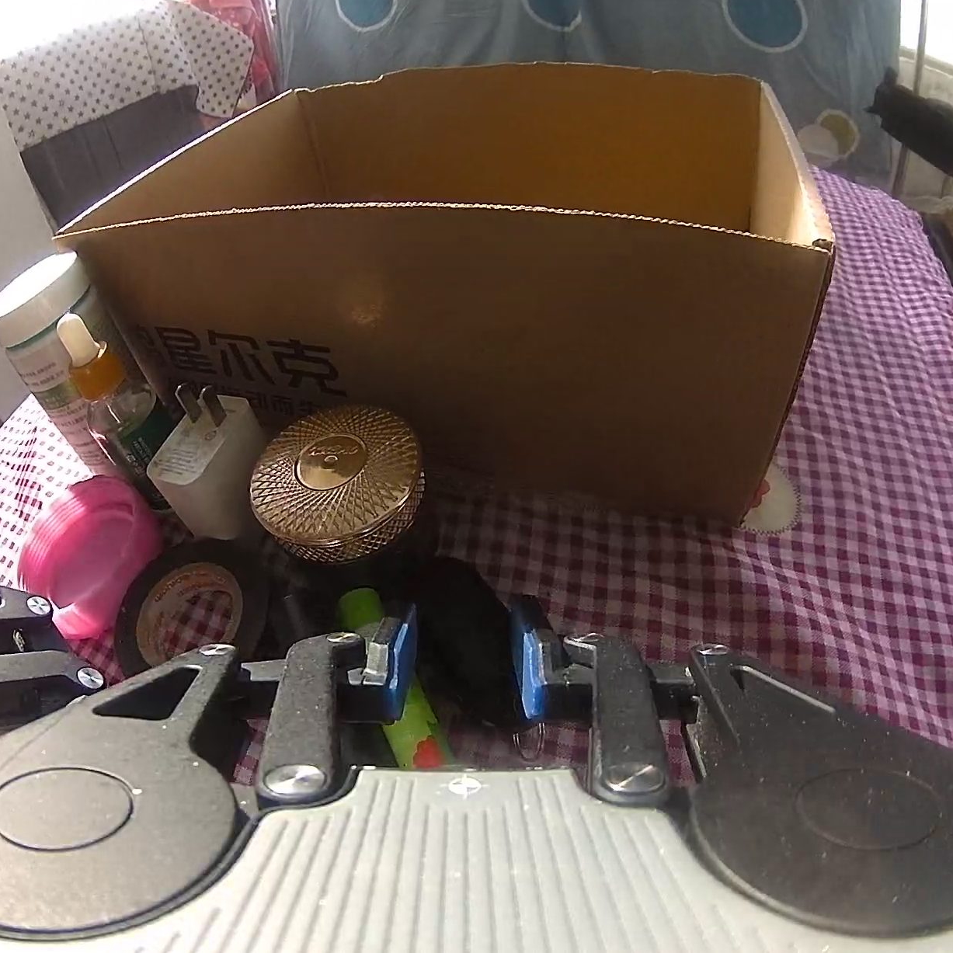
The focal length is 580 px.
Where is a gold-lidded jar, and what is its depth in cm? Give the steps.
Position in the image: (338, 481)
Endpoints: (252, 507), (421, 465)
Size in the image = sqrt((421 - 252)^2 + (507 - 465)^2) = 174 px
Actual size: about 5.2 cm
Depth = focal length * actual size / size in the image = 580 * 5.2 / 174 = 17.3 cm
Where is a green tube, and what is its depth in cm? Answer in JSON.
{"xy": [415, 737], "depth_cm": 14.0}
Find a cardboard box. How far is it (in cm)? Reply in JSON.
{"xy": [575, 271], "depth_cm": 13.0}
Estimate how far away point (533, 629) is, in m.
0.111
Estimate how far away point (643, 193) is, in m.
0.288
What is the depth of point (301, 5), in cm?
119.5
